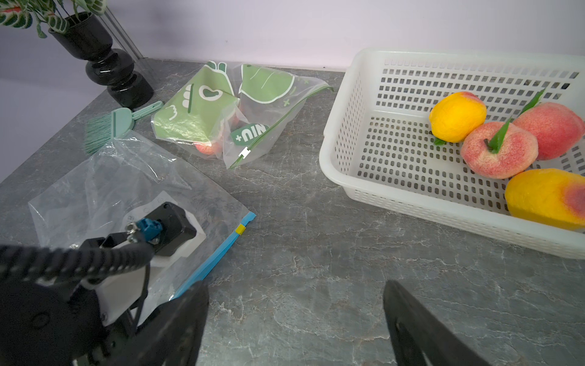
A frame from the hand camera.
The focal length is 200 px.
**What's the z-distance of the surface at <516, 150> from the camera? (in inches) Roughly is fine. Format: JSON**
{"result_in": 10}

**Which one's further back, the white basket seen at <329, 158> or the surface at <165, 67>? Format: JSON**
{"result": "surface at <165, 67>"}

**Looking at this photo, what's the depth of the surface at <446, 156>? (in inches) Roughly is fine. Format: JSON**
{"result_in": 13}

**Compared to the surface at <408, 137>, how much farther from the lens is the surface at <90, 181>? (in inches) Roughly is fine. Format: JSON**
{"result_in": 3}

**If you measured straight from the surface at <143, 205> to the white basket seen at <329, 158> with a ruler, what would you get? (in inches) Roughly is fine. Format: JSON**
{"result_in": 14}

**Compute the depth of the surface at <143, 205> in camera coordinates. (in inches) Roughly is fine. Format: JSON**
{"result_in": 15}

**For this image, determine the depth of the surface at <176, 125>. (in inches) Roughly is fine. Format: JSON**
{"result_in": 14}

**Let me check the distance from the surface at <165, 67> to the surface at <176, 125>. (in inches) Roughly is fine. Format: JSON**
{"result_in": 16}

